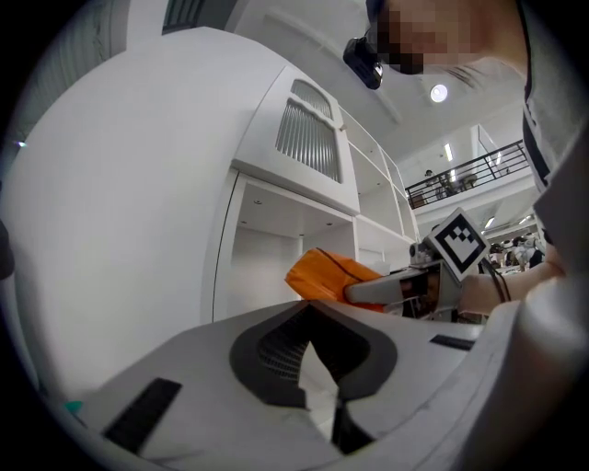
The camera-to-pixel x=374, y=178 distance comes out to 657 mm.
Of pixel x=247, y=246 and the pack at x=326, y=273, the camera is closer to the pack at x=326, y=273.
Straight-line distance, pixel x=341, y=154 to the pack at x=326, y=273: 345 mm.
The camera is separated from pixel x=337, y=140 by 363 mm.
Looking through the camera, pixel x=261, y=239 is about 421 mm away.
